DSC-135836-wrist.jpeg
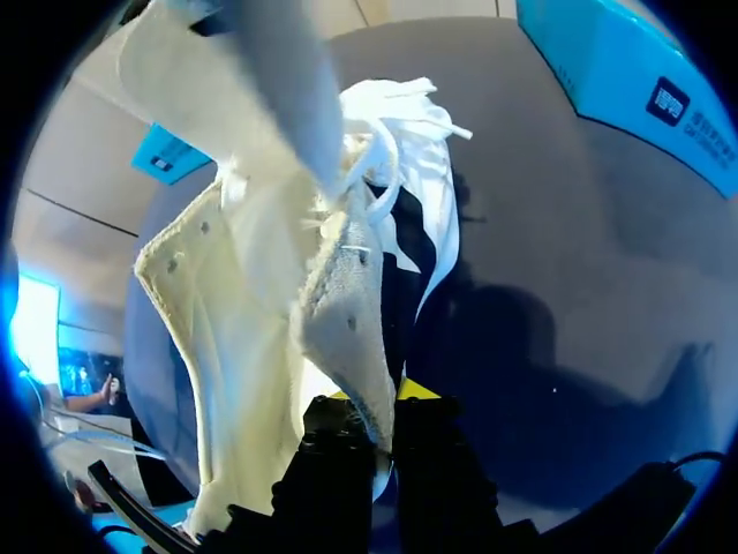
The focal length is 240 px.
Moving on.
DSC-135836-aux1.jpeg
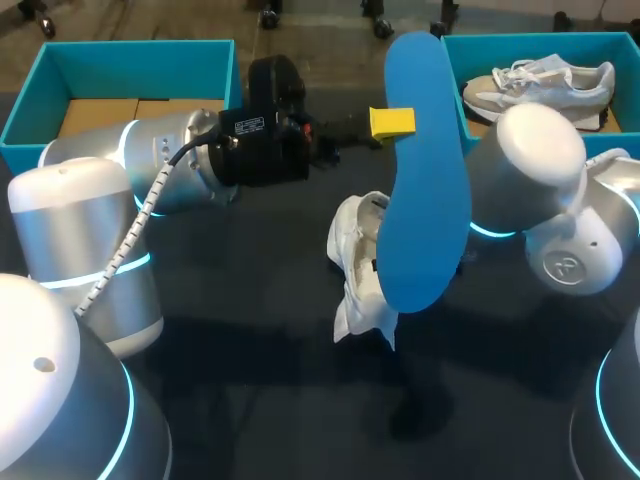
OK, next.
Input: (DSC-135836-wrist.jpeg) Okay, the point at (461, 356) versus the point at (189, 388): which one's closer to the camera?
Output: The point at (461, 356).
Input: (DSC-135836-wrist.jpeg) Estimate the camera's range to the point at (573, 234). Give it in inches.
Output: 5.2 inches from the camera.
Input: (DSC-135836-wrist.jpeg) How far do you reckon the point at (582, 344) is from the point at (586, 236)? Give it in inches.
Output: It comes to 3.0 inches.
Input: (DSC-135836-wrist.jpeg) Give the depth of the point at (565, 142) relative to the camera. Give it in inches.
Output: 5.6 inches from the camera.
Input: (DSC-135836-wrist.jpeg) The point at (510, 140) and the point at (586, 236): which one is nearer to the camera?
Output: The point at (586, 236) is closer to the camera.
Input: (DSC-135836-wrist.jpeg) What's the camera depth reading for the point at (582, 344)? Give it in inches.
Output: It's roughly 4.7 inches from the lens.
